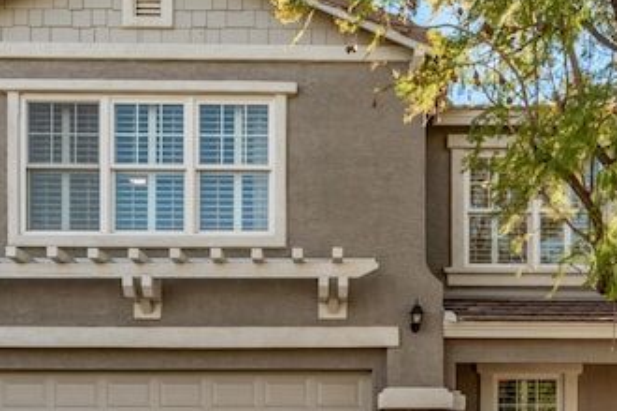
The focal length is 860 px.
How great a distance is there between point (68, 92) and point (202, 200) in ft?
7.26

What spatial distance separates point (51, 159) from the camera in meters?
11.2

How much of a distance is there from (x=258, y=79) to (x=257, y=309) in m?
2.98

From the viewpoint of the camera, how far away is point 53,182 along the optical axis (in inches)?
441

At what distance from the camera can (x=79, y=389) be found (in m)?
11.2

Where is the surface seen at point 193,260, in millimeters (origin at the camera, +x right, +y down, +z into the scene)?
(-1434, 694, 10700)

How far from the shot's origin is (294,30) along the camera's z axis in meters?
11.4

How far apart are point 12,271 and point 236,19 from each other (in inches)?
170

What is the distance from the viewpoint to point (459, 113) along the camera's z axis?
41.3ft

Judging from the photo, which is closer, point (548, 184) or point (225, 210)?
point (548, 184)

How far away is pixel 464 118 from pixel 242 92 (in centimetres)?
346

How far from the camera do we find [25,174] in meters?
11.1

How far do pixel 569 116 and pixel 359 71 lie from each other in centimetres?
492

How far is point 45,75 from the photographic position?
37.1 feet

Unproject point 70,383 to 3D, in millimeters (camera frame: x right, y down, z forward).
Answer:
(-3137, 2352, 11185)

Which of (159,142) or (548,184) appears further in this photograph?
(159,142)

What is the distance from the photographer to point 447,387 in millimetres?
11026

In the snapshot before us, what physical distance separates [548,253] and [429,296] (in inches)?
109

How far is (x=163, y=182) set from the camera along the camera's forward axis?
36.7 ft

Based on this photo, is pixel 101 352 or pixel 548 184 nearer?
pixel 548 184

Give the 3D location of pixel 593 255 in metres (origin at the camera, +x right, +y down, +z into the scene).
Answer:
(2.32, 0.40, 6.92)
